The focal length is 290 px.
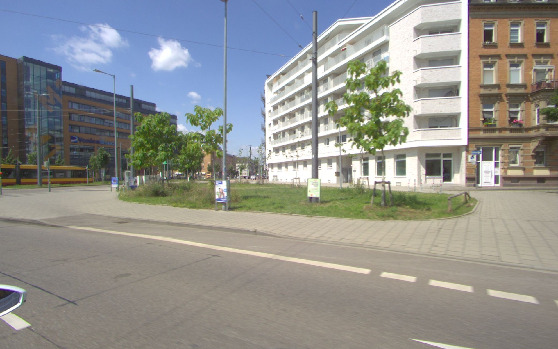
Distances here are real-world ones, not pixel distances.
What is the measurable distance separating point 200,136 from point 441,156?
23817 millimetres

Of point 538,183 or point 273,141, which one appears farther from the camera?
point 273,141

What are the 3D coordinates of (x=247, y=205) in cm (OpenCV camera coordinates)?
(-146, 114, 1314)

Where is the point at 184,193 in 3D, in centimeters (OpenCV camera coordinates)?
(-554, 76, 1657)

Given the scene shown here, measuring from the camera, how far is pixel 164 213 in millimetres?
11567

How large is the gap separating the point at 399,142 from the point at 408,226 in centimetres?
309

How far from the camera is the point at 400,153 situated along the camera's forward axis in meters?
30.2

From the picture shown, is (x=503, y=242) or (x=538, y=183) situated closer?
(x=503, y=242)

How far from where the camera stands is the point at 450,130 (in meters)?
26.6

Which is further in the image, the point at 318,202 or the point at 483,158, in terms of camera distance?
the point at 483,158

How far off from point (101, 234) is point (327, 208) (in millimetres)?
8433

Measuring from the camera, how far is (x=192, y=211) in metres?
12.0

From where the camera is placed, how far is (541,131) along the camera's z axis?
83.4 ft

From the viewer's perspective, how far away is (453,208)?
35.6 ft

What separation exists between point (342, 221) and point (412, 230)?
2.28m

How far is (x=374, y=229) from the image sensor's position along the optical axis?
8172mm

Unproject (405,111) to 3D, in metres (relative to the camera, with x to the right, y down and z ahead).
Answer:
(4.83, -2.52, 10.91)

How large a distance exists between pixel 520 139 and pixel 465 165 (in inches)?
217

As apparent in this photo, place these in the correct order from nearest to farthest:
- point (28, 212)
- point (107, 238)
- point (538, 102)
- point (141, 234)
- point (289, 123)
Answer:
point (107, 238) < point (141, 234) < point (28, 212) < point (538, 102) < point (289, 123)

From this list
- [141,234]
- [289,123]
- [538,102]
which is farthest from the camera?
[289,123]

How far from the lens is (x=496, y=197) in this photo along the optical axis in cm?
1731

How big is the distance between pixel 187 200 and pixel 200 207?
186cm

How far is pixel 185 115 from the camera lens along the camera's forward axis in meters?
15.4
